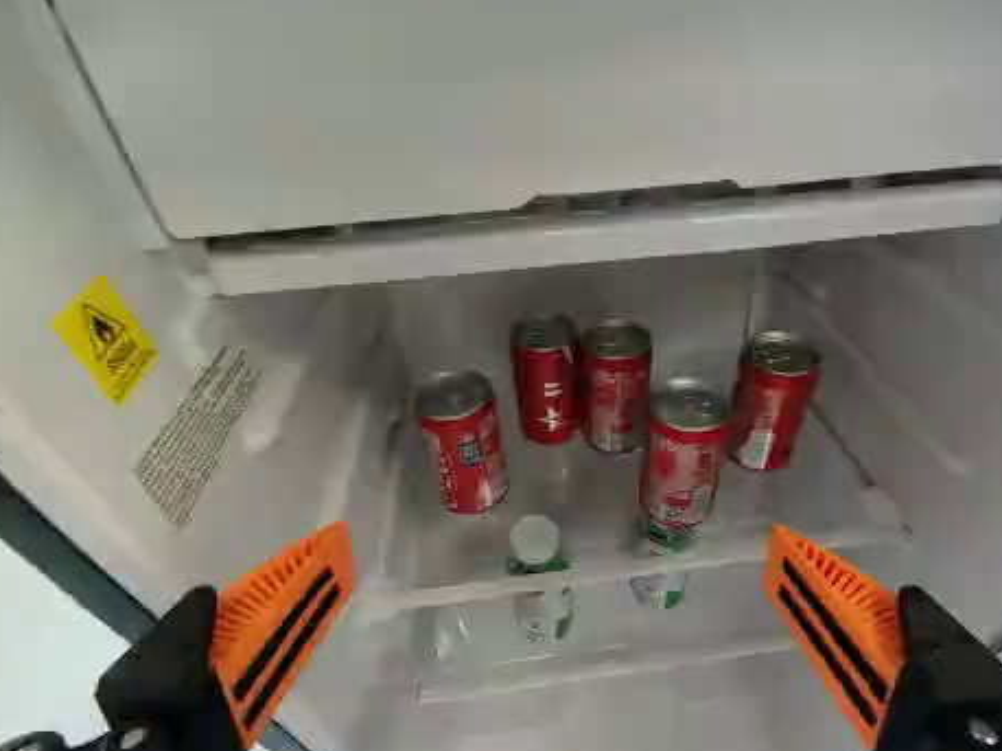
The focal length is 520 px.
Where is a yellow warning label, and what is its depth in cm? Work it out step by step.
Position in the image: (108, 338)
Edges: (79, 361), (137, 318)
Size in the image = √((137 - 79)² + (361 - 318)²) = 72 px
Real size ≈ 2.4 cm
Depth = focal length · real size / size in the image = 520 · 2.4 / 72 = 17.3 cm
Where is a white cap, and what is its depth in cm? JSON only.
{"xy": [537, 544], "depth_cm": 42.6}
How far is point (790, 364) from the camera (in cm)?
37.5
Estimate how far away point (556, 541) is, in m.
0.428
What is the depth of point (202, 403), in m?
0.208
